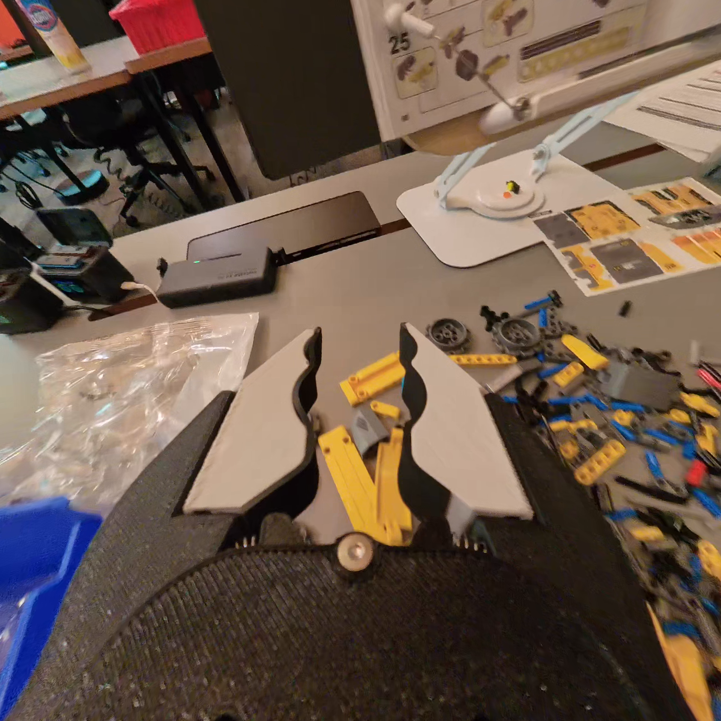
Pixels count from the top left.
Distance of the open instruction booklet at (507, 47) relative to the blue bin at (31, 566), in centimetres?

43.0 cm

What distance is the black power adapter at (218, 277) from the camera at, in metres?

0.336 m

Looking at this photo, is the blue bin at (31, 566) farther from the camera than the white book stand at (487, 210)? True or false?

False

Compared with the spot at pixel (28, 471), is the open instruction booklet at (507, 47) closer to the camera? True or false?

True

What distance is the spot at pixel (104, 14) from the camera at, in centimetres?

157.9 cm

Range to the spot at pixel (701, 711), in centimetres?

13.5 cm

